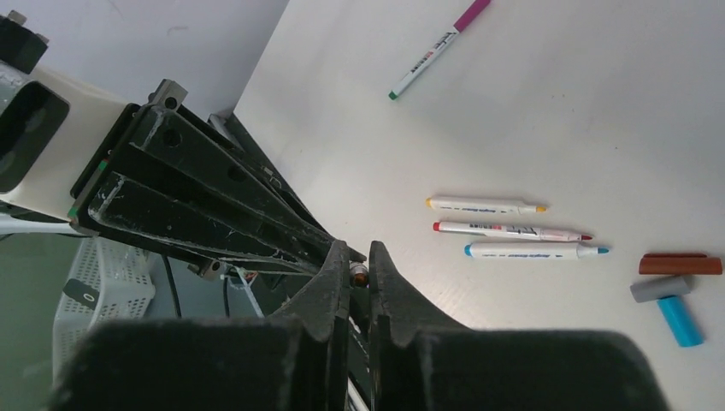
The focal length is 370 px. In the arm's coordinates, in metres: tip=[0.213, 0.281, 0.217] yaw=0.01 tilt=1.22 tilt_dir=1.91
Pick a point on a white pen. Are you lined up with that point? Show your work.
White pen: pixel (479, 229)
Going straight down, the gripper lands at: (533, 263)
Offset right in the picture: about -0.042 m
Offset up in the picture: about 0.032 m
Picture right, in the arm's axes = (cos(yaw), sin(yaw)) = (cos(0.01), sin(0.01)) = (1.000, 0.010)
Picture up, in the arm's axes = (-sin(yaw), cos(yaw)) = (-0.010, 1.000)
Move = offset right * picture right + offset up * picture up = -0.042 * (1.000, 0.010) + 0.032 * (-0.010, 1.000) = (-0.042, 0.032) m
Target = tip + move = (0.213, 0.281) + (-0.042, 0.032) = (0.171, 0.313) m
Distance to move = sqrt((-0.042)^2 + 0.032^2) = 0.053 m
Lined up (within 0.02 m)? 0.053 >= 0.02, so no
